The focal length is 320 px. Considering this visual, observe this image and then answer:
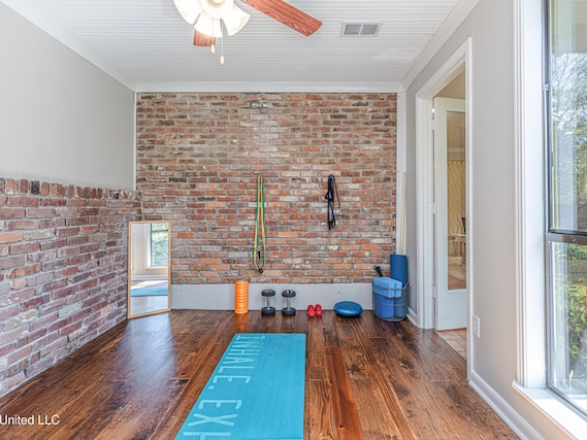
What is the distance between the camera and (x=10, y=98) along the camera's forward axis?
222 centimetres

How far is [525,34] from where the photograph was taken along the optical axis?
1645 mm

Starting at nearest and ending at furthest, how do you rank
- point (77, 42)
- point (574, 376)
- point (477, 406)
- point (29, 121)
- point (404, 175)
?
point (574, 376)
point (477, 406)
point (29, 121)
point (77, 42)
point (404, 175)

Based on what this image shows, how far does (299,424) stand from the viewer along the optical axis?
1738 millimetres

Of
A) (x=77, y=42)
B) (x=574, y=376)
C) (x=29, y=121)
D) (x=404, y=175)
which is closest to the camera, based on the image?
(x=574, y=376)

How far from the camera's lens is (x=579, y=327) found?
1483 mm

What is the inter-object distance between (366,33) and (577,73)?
167 cm

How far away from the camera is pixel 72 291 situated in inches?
108

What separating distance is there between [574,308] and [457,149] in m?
2.15

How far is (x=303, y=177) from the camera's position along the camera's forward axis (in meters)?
3.81

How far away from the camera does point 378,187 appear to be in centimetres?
380

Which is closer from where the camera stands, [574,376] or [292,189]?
[574,376]

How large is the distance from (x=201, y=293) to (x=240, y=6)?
9.70ft

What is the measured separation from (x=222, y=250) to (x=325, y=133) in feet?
6.14

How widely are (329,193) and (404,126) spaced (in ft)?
3.90

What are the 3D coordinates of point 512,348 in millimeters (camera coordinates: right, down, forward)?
(1210, 713, 1746)

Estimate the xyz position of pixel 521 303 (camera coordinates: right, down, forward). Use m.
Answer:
(1.19, 0.44, 1.65)

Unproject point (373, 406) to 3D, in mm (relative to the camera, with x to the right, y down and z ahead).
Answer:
(483, 1119, 1907)

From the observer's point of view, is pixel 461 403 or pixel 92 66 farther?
pixel 92 66

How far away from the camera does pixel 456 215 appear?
3.32 meters

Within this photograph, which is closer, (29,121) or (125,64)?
(29,121)

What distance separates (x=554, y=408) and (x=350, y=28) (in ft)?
9.23

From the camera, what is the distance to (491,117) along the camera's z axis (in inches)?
76.2
